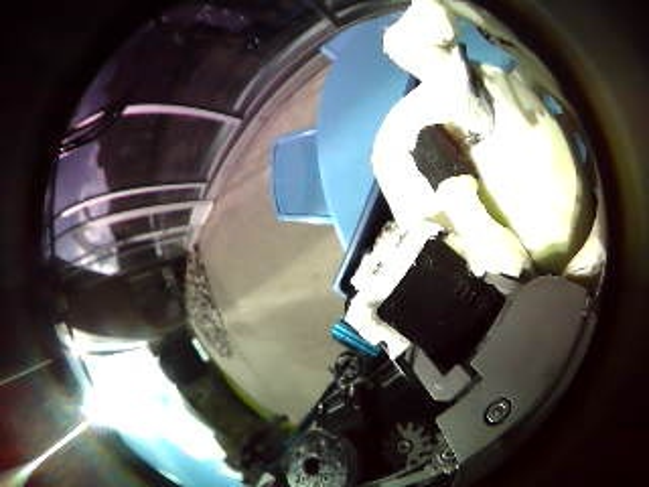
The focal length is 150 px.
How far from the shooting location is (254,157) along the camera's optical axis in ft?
4.879

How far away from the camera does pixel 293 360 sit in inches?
81.59

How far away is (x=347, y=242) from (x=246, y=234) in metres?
1.828

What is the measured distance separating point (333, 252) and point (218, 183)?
1.899m

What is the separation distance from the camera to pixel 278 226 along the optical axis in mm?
1510

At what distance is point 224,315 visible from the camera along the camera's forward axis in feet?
10.726

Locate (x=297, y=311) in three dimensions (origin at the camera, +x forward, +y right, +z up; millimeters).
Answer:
(1680, -309, -838)

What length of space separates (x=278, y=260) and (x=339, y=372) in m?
1.243

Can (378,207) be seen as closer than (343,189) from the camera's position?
Yes

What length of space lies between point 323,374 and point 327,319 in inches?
47.72

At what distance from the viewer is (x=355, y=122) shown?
0.268 meters

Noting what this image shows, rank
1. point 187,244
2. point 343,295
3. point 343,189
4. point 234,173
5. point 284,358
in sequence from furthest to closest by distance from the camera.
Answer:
point 187,244
point 284,358
point 234,173
point 343,189
point 343,295

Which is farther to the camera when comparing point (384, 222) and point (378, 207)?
point (384, 222)

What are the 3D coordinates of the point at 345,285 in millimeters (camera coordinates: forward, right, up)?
(268, 40, -82)

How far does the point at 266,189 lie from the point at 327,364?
2.265 metres

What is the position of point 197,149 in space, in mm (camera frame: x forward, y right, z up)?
(1223, -1396, 1007)

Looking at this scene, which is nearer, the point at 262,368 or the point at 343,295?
the point at 343,295

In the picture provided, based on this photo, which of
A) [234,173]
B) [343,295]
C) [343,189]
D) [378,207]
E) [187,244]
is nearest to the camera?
[378,207]

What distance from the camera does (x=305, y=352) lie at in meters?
1.830

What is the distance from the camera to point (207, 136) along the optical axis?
45.90 inches

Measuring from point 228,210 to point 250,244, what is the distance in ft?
2.226

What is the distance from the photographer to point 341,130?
0.949 feet

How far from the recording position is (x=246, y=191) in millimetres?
1670
